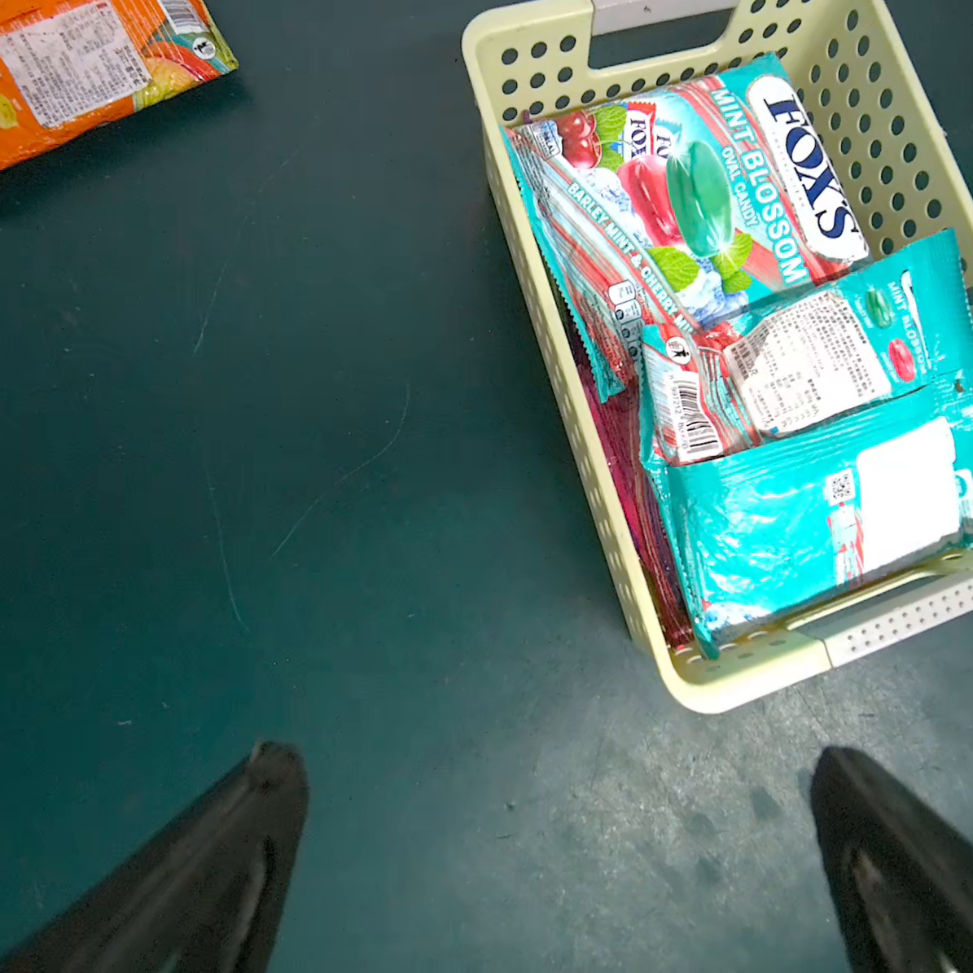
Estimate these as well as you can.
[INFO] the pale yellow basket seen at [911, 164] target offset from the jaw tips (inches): 7 to the right; 4 up; 10 forward
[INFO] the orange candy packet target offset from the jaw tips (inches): 11 to the left; 5 up; 11 forward
